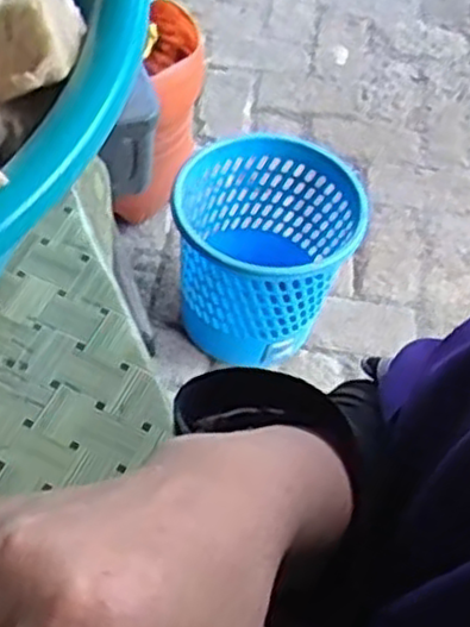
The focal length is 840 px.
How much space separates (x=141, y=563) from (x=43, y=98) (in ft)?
0.500

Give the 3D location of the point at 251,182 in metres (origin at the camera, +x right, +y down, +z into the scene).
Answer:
(0.021, -0.192, 1.289)

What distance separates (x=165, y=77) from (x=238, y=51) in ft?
1.626

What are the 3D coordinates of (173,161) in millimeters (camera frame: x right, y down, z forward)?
(-103, -242, 1375)

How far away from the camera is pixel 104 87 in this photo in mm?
275

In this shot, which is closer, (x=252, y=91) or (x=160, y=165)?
(x=160, y=165)

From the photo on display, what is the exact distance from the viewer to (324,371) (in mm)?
1353

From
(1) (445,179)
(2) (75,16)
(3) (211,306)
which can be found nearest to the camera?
(2) (75,16)

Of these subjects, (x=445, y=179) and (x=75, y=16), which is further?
(x=445, y=179)

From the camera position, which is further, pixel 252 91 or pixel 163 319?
pixel 252 91

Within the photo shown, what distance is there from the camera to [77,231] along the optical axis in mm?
379

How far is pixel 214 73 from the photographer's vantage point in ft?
5.455

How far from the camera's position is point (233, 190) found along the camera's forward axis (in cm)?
128.6

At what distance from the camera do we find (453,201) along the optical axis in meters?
1.586

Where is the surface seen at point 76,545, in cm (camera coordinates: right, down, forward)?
(-3.5, 5.2, 18.1)

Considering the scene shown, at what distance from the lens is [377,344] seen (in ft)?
4.587

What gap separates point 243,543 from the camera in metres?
0.219

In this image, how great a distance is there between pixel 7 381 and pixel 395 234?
125.5cm

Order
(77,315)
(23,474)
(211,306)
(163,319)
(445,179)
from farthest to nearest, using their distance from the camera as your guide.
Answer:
(445,179) > (163,319) > (211,306) > (77,315) > (23,474)

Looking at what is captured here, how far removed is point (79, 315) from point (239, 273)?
779 millimetres

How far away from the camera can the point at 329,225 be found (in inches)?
49.84

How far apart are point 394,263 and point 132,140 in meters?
0.824
